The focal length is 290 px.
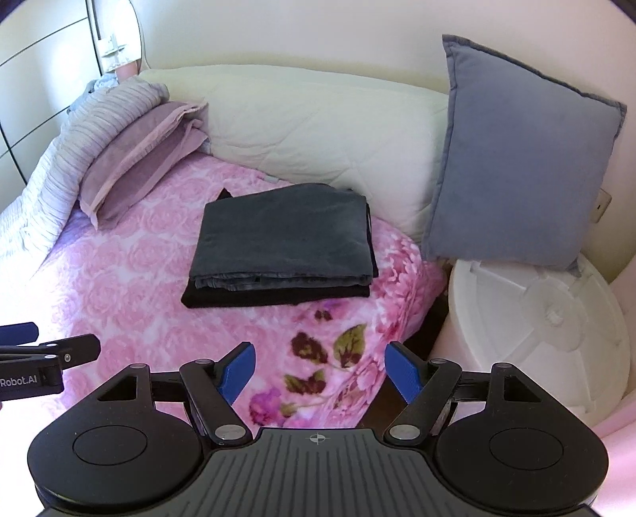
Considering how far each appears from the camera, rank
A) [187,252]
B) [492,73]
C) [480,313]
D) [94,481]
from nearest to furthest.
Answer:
[94,481] → [492,73] → [480,313] → [187,252]

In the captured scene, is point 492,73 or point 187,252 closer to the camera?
point 492,73

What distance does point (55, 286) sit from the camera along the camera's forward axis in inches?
22.02

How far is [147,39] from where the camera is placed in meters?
0.910

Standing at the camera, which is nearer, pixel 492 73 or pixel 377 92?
pixel 492 73

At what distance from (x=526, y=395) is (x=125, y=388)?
0.118 m

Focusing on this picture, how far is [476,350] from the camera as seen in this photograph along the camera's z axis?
40.5 cm

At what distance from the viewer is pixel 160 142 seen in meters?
0.712

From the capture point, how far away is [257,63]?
723 millimetres

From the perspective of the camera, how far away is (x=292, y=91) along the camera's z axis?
0.581m

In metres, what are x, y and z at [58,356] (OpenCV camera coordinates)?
(-0.146, 0.047, 0.125)

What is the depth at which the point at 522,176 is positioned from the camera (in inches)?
14.61

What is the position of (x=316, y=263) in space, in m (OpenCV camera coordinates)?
(0.011, -0.020, 0.466)

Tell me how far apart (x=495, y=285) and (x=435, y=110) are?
337 mm

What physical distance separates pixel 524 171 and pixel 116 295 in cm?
78.7

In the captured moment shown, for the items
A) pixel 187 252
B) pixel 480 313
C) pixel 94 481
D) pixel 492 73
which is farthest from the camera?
pixel 187 252

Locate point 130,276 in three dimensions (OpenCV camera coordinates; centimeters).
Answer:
(-38.1, 0.3, 56.3)

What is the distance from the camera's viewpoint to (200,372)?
0.085 metres

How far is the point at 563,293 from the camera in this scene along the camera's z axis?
0.445 metres

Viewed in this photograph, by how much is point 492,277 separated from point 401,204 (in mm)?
227

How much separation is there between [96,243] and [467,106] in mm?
866

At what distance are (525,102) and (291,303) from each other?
19.76 inches

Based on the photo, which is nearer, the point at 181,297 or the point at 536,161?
the point at 536,161
